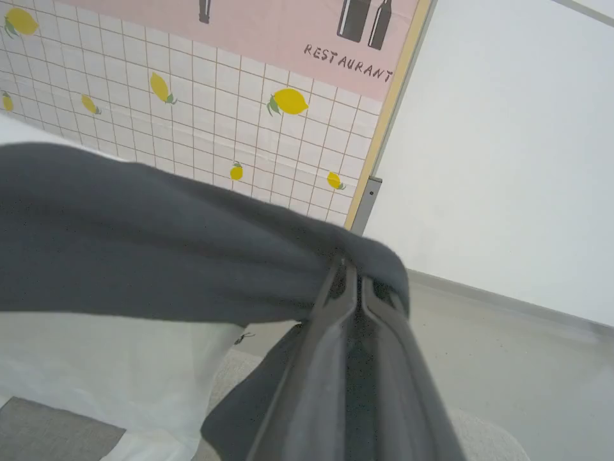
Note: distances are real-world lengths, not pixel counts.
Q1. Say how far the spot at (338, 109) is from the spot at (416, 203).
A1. about 16.4 in

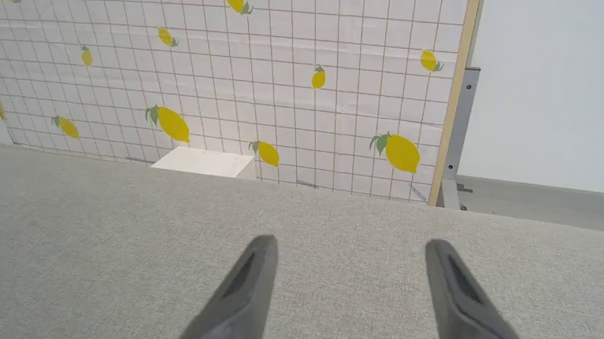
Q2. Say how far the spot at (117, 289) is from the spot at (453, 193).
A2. about 34.9 in

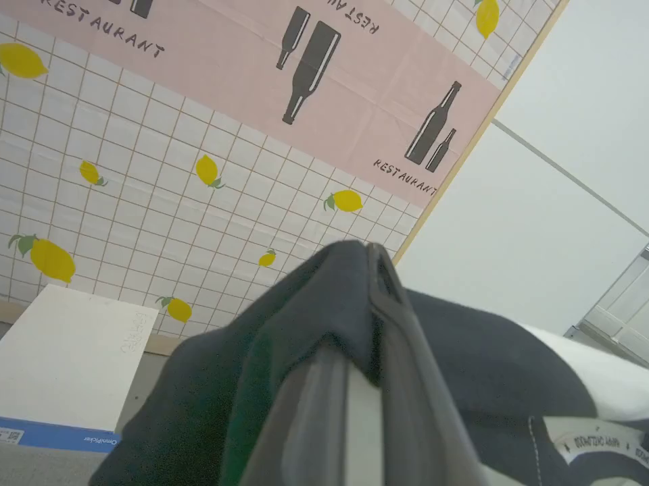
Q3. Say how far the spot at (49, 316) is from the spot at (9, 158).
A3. about 11.9 in

